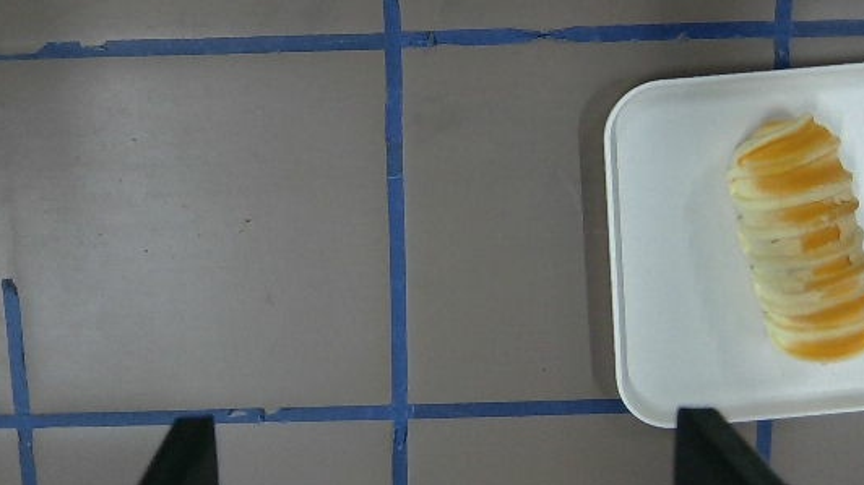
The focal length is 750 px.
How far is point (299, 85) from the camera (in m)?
0.455
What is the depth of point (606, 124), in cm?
44.7
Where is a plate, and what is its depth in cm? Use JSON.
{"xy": [694, 346], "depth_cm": 47.7}
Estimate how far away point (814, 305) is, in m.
0.434
